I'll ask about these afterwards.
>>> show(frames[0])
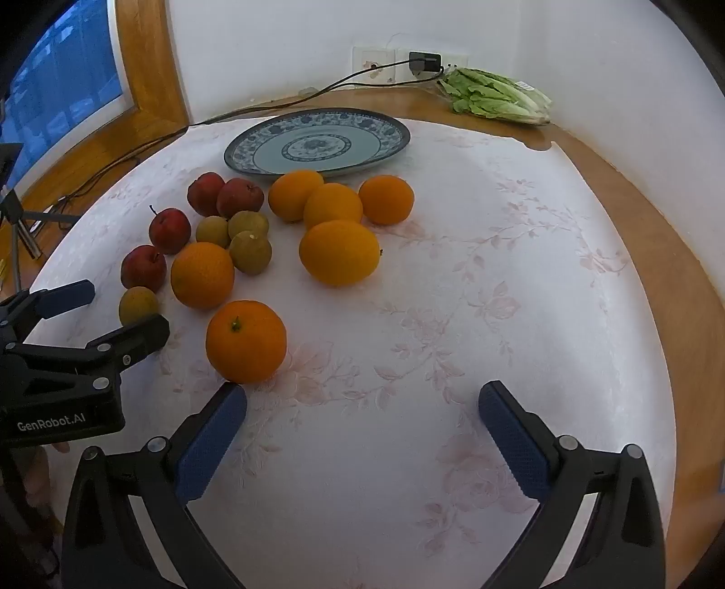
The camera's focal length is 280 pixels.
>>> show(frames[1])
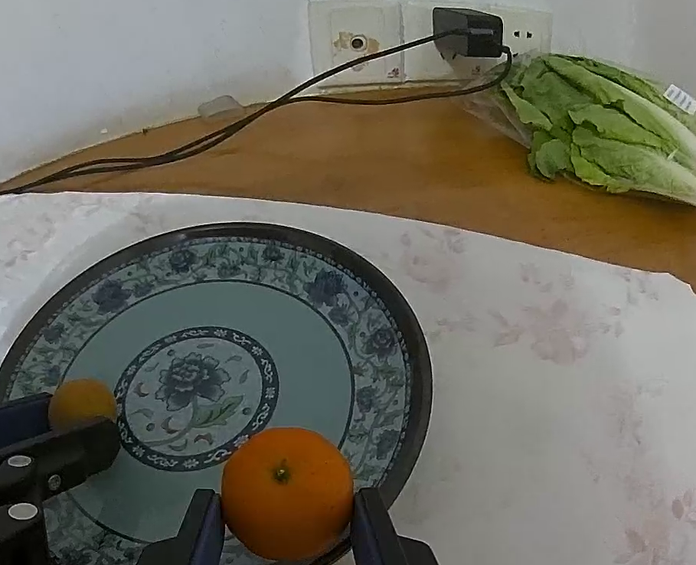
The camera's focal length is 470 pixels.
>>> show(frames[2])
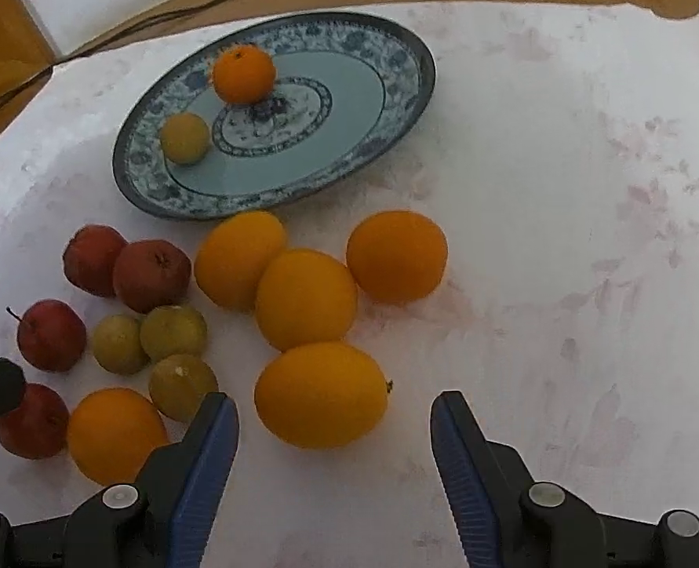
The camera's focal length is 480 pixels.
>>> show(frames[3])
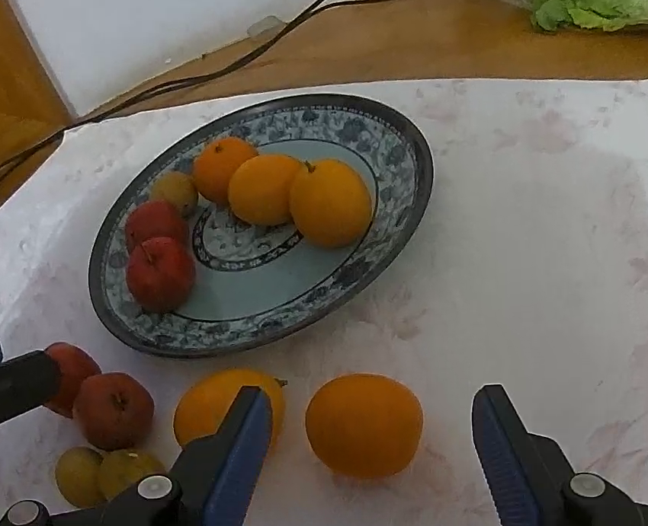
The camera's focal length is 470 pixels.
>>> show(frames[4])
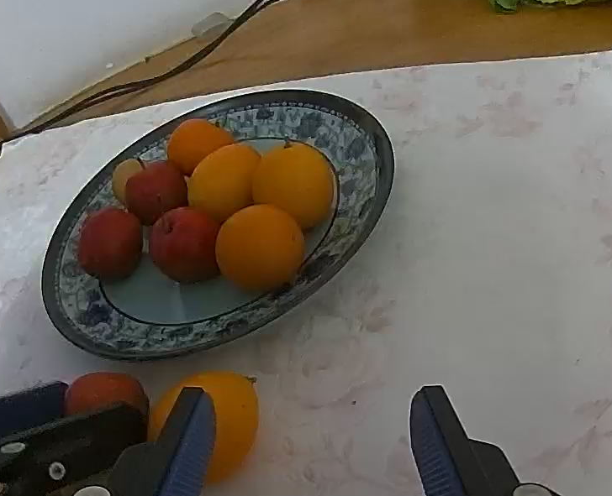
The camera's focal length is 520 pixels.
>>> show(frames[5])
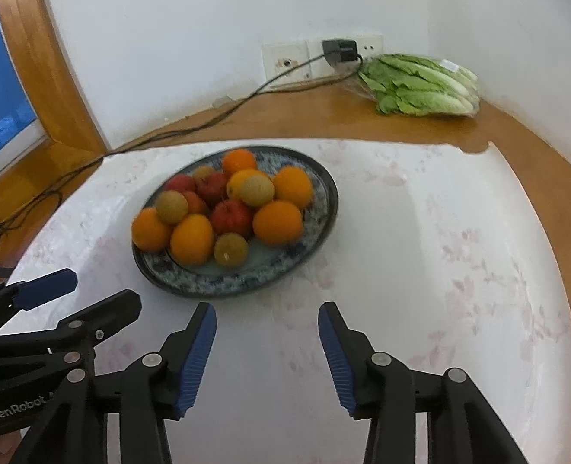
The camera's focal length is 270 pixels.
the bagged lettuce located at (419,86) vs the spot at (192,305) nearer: spot at (192,305)
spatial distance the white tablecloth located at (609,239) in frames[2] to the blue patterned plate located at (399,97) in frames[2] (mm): 119
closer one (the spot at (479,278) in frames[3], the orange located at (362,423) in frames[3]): orange located at (362,423) in frames[3]
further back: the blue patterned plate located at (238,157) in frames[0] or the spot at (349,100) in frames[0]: spot at (349,100) in frames[0]
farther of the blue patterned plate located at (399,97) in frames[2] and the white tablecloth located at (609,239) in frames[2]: blue patterned plate
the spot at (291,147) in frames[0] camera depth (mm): 239
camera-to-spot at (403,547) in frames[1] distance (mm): 86
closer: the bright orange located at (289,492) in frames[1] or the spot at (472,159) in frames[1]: bright orange located at (289,492) in frames[1]
